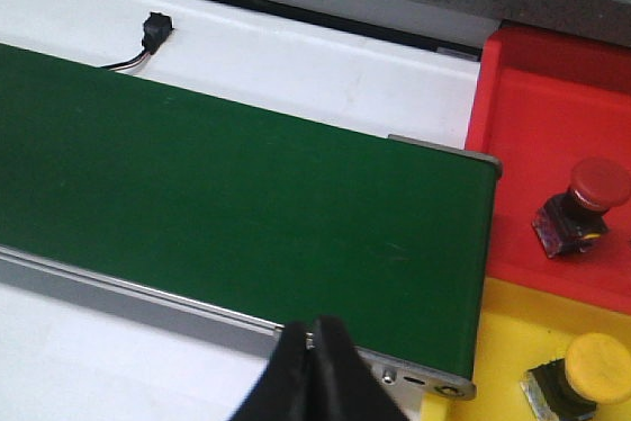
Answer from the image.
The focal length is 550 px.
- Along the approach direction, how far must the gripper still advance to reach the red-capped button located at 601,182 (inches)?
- About 9.4 inches
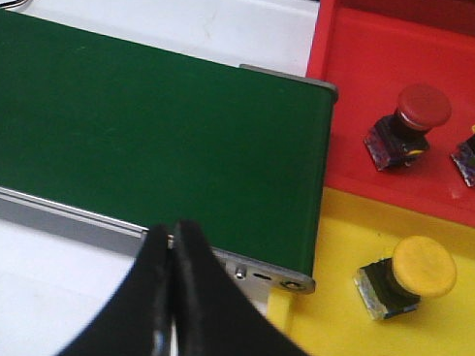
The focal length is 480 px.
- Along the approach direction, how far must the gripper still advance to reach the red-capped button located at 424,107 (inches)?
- About 9.3 inches
